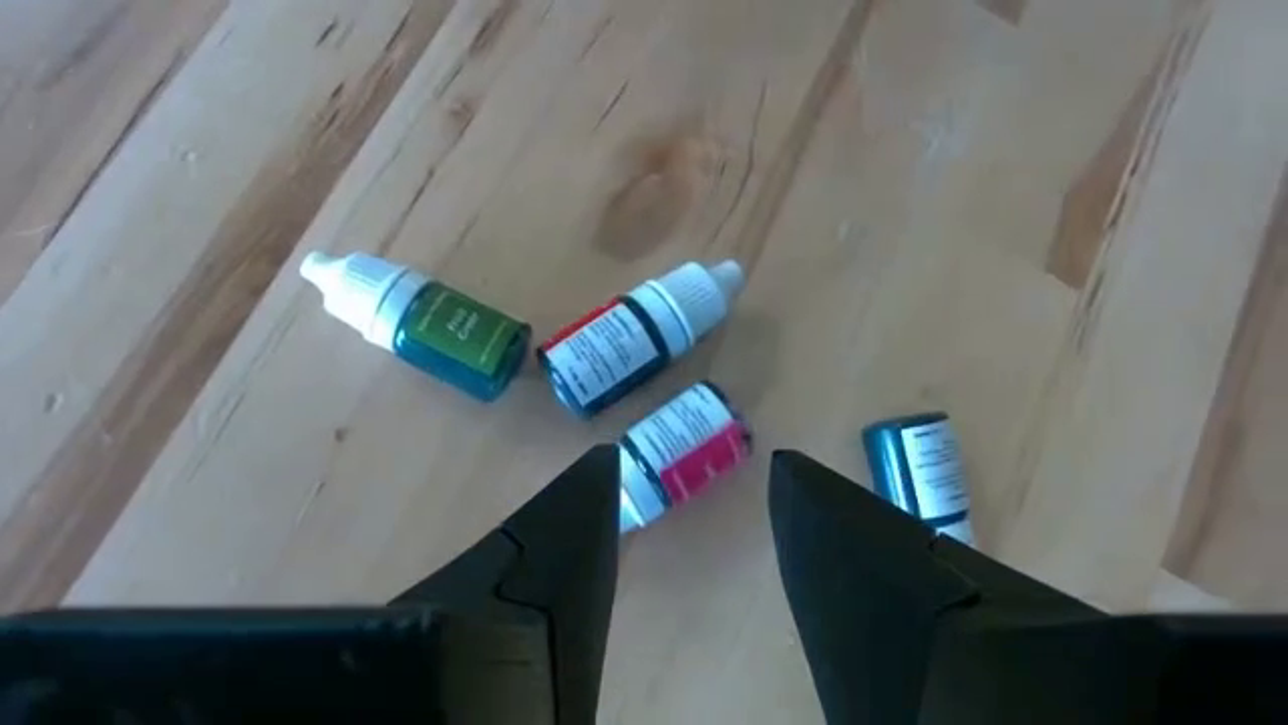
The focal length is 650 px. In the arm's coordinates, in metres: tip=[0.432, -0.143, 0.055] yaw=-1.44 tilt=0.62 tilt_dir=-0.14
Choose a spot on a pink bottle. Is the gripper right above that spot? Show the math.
Pink bottle: pixel (677, 448)
Spot straight below the gripper: (676, 489)
Offset right in the picture ≈ 0.000 m
Offset up in the picture ≈ 0.008 m
Picture right, in the arm's axes = (cos(yaw), sin(yaw)) = (cos(-1.44), sin(-1.44)) = (0.130, -0.991)
Picture up, in the arm's axes = (-sin(yaw), cos(yaw)) = (0.991, 0.130)
Move = offset right × picture right + offset up × picture up = 0.000 × (0.130, -0.991) + 0.008 × (0.991, 0.130) = (0.008, 0.001) m
New position = tip + move = (0.432, -0.143) + (0.008, 0.001) = (0.440, -0.142) m
Distance to move = √(0.008² + 0.001²) = 0.008 m
Lined up (within 0.02 m)? 0.008 < 0.02, so yes
